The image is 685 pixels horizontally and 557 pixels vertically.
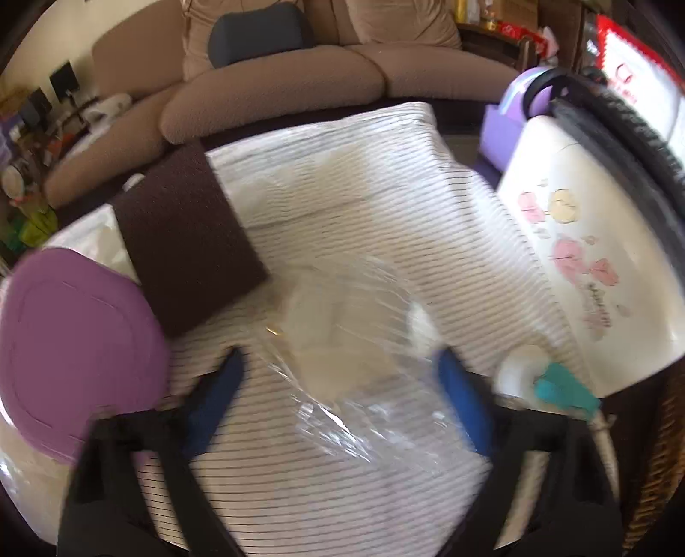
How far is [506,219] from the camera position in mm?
146

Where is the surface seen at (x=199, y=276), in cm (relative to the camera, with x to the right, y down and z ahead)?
(-6.9, 0.0, 11.7)

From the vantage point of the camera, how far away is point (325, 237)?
6.30 inches

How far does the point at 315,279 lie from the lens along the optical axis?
0.14 m

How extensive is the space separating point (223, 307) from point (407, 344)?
0.301 feet

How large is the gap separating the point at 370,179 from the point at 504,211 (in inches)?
3.80

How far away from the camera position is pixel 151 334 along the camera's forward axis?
0.358 ft

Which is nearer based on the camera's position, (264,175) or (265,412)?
(265,412)

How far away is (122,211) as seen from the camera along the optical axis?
10.2 centimetres

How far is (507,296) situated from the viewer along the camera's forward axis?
134mm

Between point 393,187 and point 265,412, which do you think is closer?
point 265,412

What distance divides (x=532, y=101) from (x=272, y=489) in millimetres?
273

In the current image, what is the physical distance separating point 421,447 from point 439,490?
0.03m

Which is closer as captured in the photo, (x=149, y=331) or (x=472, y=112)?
(x=149, y=331)

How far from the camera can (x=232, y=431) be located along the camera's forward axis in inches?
3.94

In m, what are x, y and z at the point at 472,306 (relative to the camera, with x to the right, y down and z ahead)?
(0.073, 0.017, 0.132)

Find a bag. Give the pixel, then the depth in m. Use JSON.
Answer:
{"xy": [359, 342], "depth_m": 0.124}

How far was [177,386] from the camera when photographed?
0.11 metres
